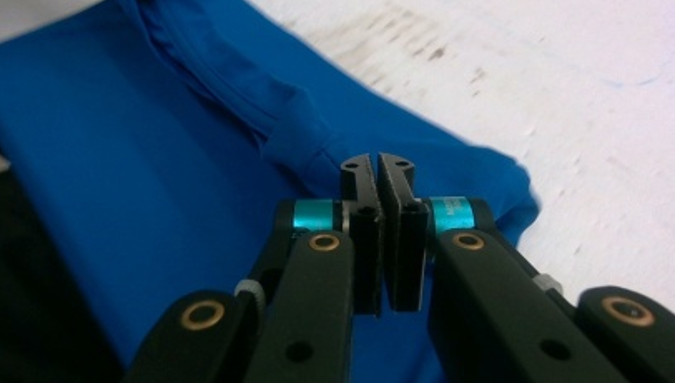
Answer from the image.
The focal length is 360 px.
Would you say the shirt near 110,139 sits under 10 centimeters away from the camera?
no

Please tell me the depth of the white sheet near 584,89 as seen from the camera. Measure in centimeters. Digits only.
23.7

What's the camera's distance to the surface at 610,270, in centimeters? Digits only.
16.8

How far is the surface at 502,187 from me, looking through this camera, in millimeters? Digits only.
171

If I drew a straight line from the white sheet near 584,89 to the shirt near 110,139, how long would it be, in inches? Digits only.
11.6

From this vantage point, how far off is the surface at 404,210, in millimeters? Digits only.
83

